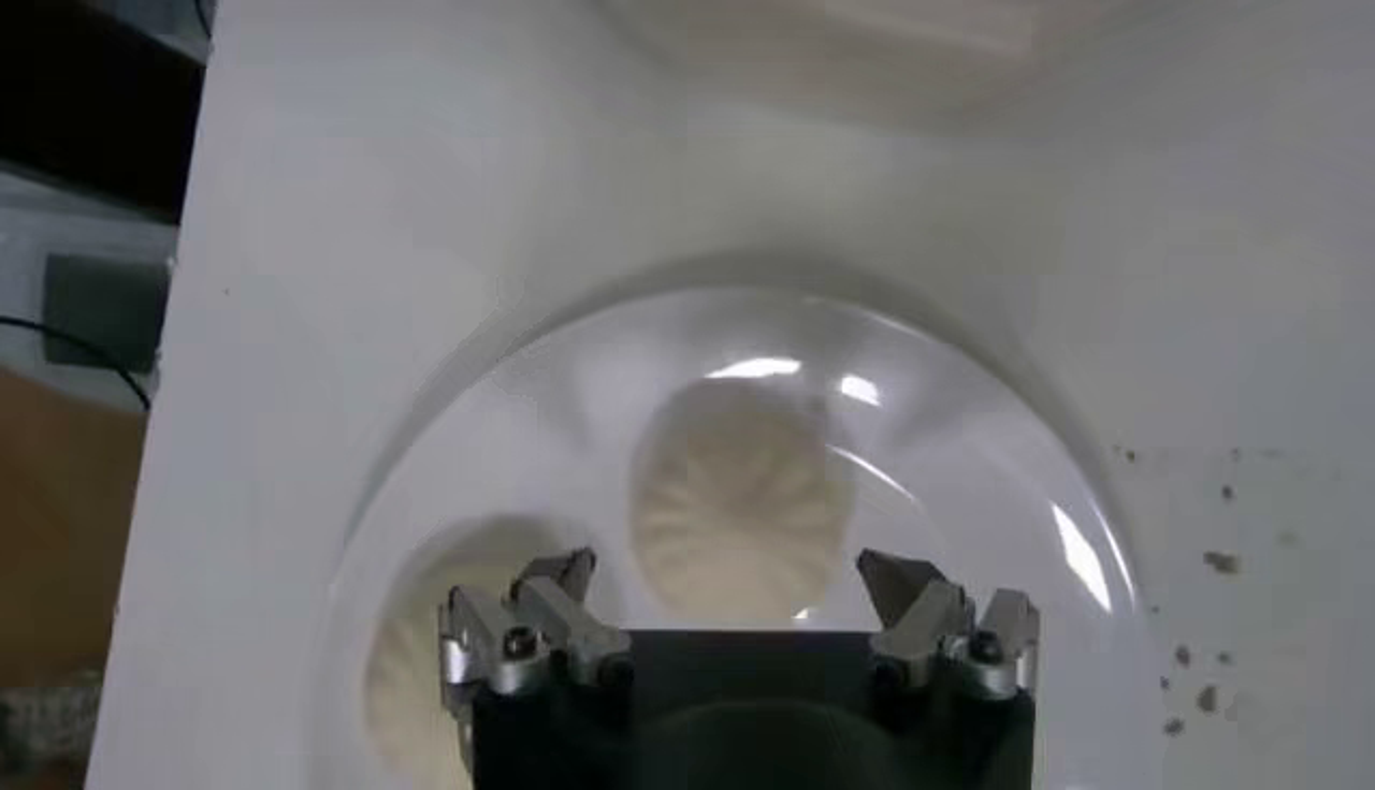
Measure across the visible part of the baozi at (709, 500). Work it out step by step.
Real size: about 8.9 cm
Opposite edges: (632, 500), (849, 500)
Size in the image = 849 - 632 = 217 px
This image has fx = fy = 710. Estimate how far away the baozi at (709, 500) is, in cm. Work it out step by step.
Distance from the camera = focal length * real size / size in the image = 710 * 8.9 / 217 = 29.1 cm
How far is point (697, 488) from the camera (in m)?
0.29
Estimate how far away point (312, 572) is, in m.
0.28
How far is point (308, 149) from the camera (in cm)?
29.0
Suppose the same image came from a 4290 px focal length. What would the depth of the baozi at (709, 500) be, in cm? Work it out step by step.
Distance from the camera = focal length * real size / size in the image = 4290 * 8.9 / 217 = 175.9 cm
